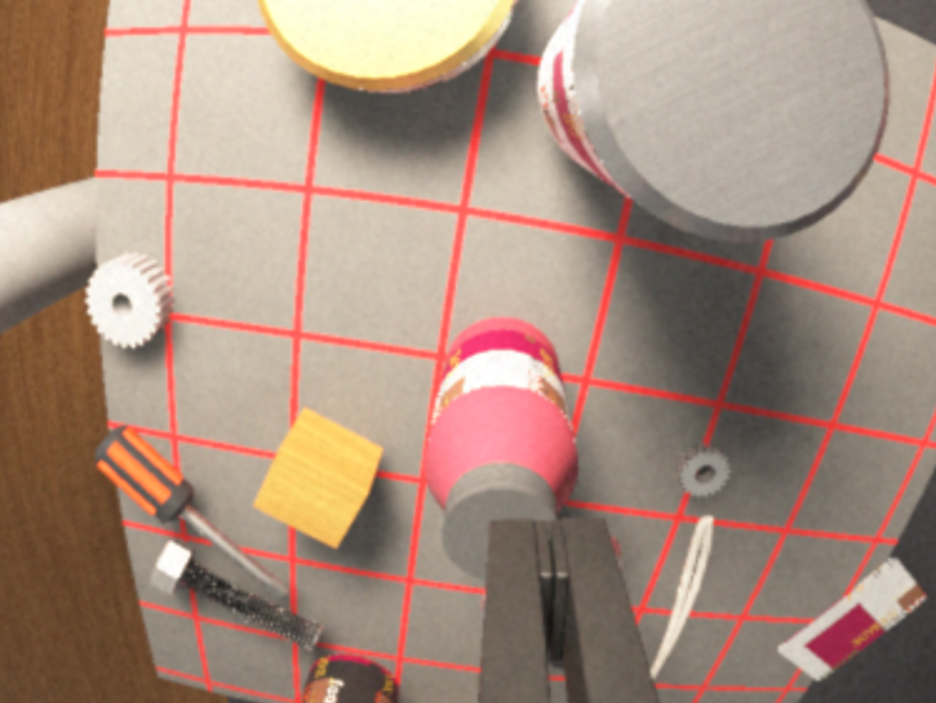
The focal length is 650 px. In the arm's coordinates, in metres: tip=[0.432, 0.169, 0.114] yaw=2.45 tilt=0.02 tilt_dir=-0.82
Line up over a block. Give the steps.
Block: pixel (319, 479)
Spot straight below the gripper: (537, 457)
Gap right in the image: about -0.081 m
Gap up in the image: about -0.041 m
Image right, in the arm's axes = (cos(yaw), sin(yaw)) = (cos(2.45), sin(2.45)) = (-0.770, 0.638)
Image up, in the arm's axes = (-sin(yaw), cos(yaw)) = (-0.638, -0.770)
Move = gap right * image right + gap up * image up = -0.081 * (-0.770, 0.638) + (-0.041) * (-0.638, -0.770) = (0.089, -0.020) m
Target = tip + move = (0.432, 0.169) + (0.089, -0.020) = (0.521, 0.149) m
Length of the move = sqrt(0.089^2 + (-0.020)^2) = 0.091 m
Already lined up (within 0.02 m)? 0.091 >= 0.02, so no
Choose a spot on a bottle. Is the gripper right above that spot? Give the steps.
Bottle: pixel (499, 436)
Spot straight below the gripper: (537, 457)
Gap right in the image: about -0.011 m
Gap up in the image: about 0.005 m
Image right, in the arm's axes = (cos(yaw), sin(yaw)) = (cos(2.45), sin(2.45)) = (-0.770, 0.638)
Image up, in the arm's axes = (-sin(yaw), cos(yaw)) = (-0.638, -0.770)
Move = gap right * image right + gap up * image up = -0.011 * (-0.770, 0.638) + 0.005 * (-0.638, -0.770) = (0.005, -0.011) m
Target = tip + move = (0.432, 0.169) + (0.005, -0.011) = (0.437, 0.158) m
Length of the move = sqrt(0.005^2 + (-0.011)^2) = 0.012 m
Lined up (within 0.02 m)? 0.012 < 0.02, so yes
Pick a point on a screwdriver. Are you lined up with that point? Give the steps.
Screwdriver: pixel (168, 496)
Spot straight below the gripper: (537, 457)
Gap right in the image: about -0.160 m
Gap up in the image: about -0.061 m
Image right, in the arm's axes = (cos(yaw), sin(yaw)) = (cos(2.45), sin(2.45)) = (-0.770, 0.638)
Image up, in the arm's axes = (-sin(yaw), cos(yaw)) = (-0.638, -0.770)
Move = gap right * image right + gap up * image up = -0.160 * (-0.770, 0.638) + (-0.061) * (-0.638, -0.770) = (0.162, -0.055) m
Target = tip + move = (0.432, 0.169) + (0.162, -0.055) = (0.594, 0.114) m
Length of the move = sqrt(0.162^2 + (-0.055)^2) = 0.171 m
Lined up (within 0.02 m)? 0.171 >= 0.02, so no
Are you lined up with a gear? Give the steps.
Gear: pixel (709, 479)
Spot straight below the gripper: (537, 457)
Gap right in the image: about 0.081 m
Gap up in the image: about -0.062 m
Image right, in the arm's axes = (cos(yaw), sin(yaw)) = (cos(2.45), sin(2.45)) = (-0.770, 0.638)
Image up, in the arm's axes = (-sin(yaw), cos(yaw)) = (-0.638, -0.770)
Move = gap right * image right + gap up * image up = 0.081 * (-0.770, 0.638) + (-0.062) * (-0.638, -0.770) = (-0.023, 0.099) m
Target = tip + move = (0.432, 0.169) + (-0.023, 0.099) = (0.409, 0.268) m
Length of the move = sqrt((-0.023)^2 + 0.099^2) = 0.102 m
Lined up (within 0.02 m)? 0.102 >= 0.02, so no
